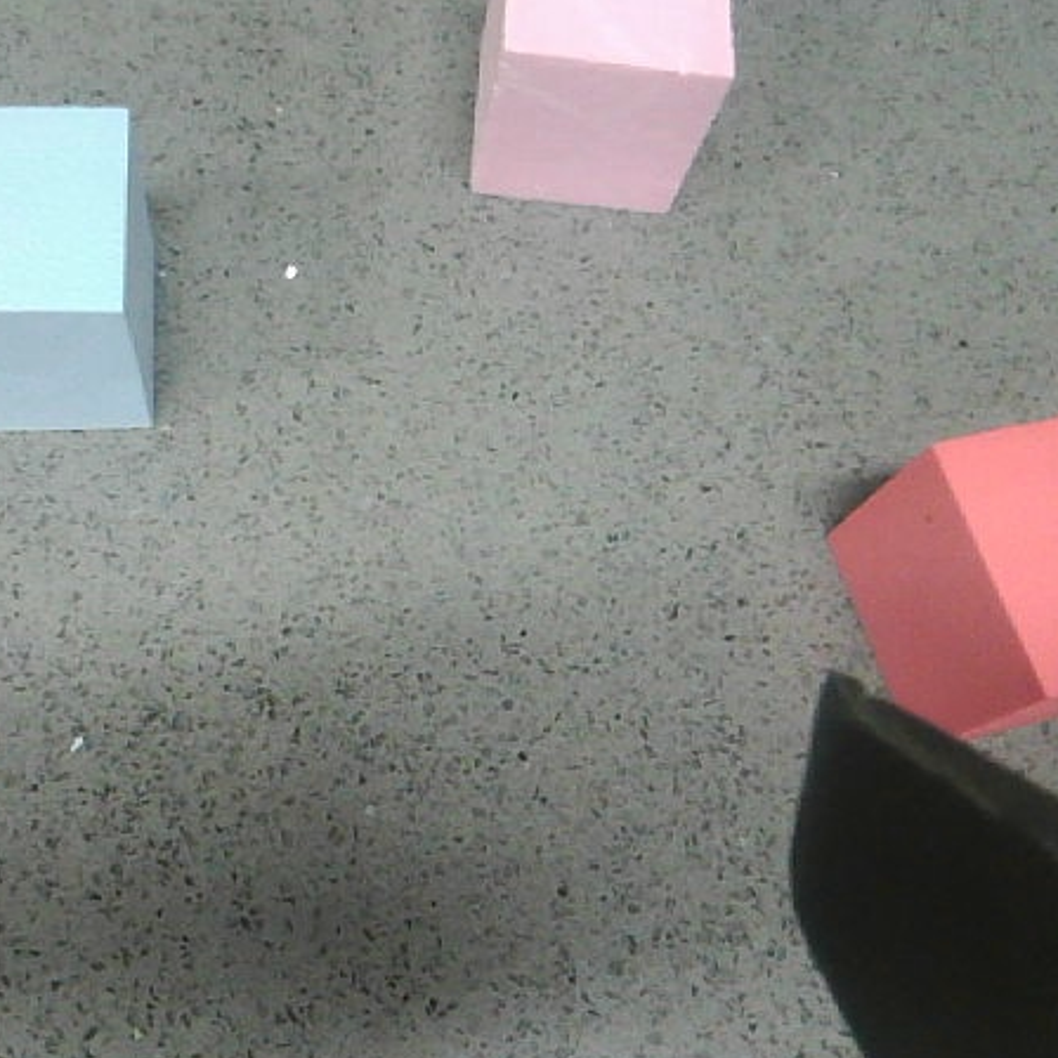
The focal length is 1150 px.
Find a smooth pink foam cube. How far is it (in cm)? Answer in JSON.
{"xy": [603, 88], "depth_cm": 31.5}
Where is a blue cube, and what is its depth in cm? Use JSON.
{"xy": [3, 296], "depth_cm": 26.6}
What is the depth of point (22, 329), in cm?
27.1
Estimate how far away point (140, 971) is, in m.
0.268
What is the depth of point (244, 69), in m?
0.373
